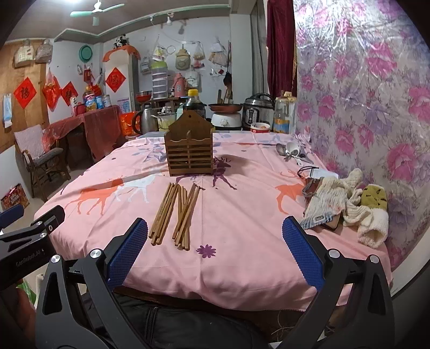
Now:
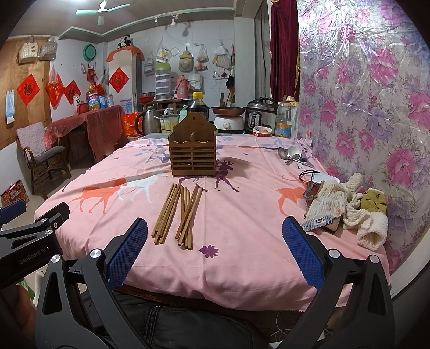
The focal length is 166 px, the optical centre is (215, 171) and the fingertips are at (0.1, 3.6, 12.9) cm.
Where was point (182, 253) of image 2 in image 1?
[179, 254]
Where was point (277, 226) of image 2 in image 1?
[276, 225]
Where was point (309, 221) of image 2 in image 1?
[308, 218]
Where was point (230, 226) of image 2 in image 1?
[228, 225]
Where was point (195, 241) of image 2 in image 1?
[192, 241]
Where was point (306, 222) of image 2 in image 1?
[305, 219]
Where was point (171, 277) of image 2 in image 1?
[168, 278]
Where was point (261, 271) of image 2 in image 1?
[260, 271]
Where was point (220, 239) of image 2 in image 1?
[218, 239]
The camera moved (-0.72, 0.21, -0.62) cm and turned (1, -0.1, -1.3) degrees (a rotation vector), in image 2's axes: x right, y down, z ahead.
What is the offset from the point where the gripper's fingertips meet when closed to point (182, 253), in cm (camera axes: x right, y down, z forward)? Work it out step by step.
Same point in image 1: (179, 254)
Lens distortion: too large to triangulate
Depth by eye ≈ 26.3 cm
Right of the camera ≈ -5.7 cm
Down from the camera ≈ 14.5 cm
Offset = (right, down, depth) - fingertips = (-5.7, 14.5, 26.3) - (0.1, 3.6, 12.9) = (-5.8, 10.9, 13.4) cm
Between the fingers? no
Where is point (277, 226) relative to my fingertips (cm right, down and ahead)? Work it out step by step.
Same point in image 1: (276, 225)
Lens distortion: small
With the camera's turn undone = (276, 225) rotated by (-1, 0.1, 1.3) degrees = (275, 230)
Parallax in y = 230 - 226 = 4 px, too small to triangulate
Depth by eye ≈ 31.9 cm
Right of the camera ≈ 13.2 cm
Down from the camera ≈ 11.8 cm
Offset = (right, down, depth) - fingertips = (13.2, 11.8, 31.9) - (0.1, 3.6, 12.9) = (13.1, 8.2, 19.0) cm
Between the fingers? no
